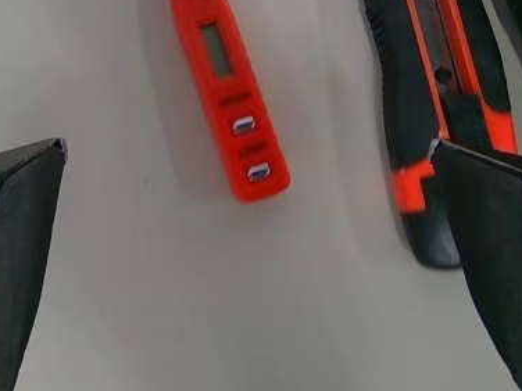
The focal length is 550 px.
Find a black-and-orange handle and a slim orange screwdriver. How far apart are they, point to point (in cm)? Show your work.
Black-and-orange handle: pixel (411, 106), depth ≈ 16.4 cm
Slim orange screwdriver: pixel (211, 38), depth ≈ 16.2 cm
Offset in the image plane ≈ 6.3 cm
Depth offset = 16.4 − 16.2 = 0.2 cm
Distance = √(offset in the image plane² + depth offset²) = √(6.3² + 0.2²) = 6.3 cm
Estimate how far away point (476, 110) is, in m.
0.163
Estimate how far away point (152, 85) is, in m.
0.169
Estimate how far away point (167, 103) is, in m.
0.169
